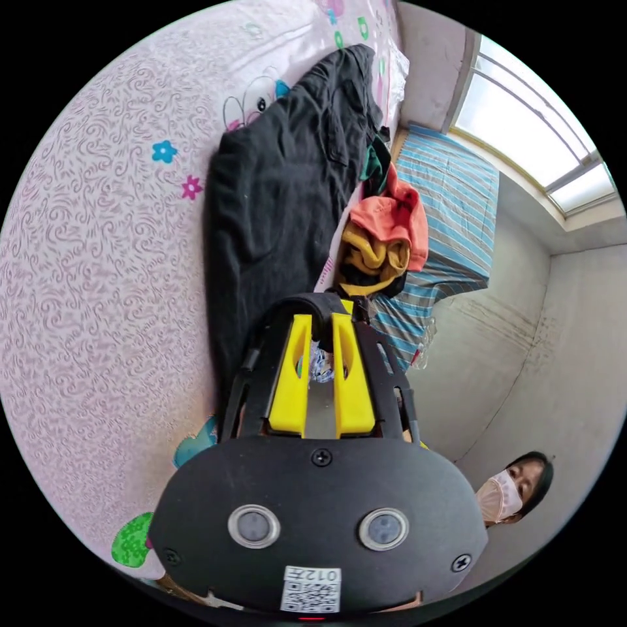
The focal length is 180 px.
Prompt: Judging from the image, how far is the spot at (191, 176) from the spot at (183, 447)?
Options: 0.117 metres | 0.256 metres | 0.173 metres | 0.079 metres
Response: 0.256 metres

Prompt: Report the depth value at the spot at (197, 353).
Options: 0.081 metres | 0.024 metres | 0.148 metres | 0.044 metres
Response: 0.148 metres

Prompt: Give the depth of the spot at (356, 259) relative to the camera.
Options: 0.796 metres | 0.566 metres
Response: 0.566 metres

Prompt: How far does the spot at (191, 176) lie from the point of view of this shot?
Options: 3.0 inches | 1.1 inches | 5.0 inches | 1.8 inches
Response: 3.0 inches

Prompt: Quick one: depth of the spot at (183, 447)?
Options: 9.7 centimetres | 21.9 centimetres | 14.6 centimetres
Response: 14.6 centimetres

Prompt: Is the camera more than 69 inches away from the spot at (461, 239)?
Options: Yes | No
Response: No

